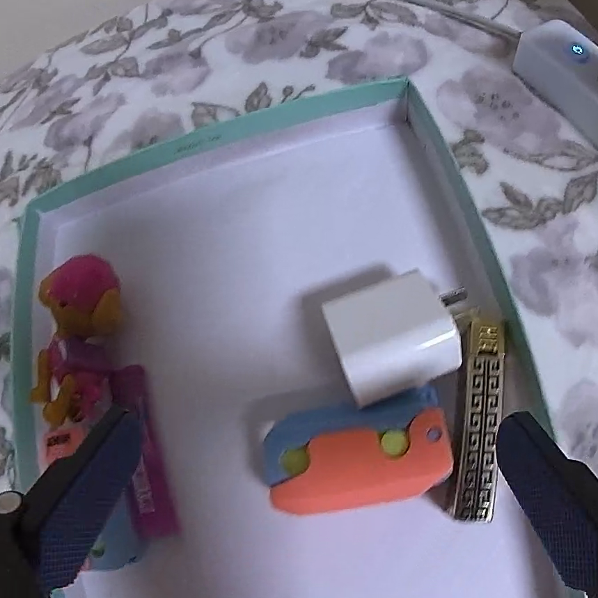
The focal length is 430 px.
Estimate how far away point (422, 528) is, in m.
0.15
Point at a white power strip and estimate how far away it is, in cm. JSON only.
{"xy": [587, 95], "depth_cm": 18.9}
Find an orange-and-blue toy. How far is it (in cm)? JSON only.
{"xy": [357, 465], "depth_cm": 14.6}
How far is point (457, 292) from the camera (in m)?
0.18
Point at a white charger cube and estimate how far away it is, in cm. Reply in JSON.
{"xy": [395, 347], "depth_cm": 14.4}
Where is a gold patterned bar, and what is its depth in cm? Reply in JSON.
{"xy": [479, 416], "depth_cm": 14.6}
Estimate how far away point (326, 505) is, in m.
0.14
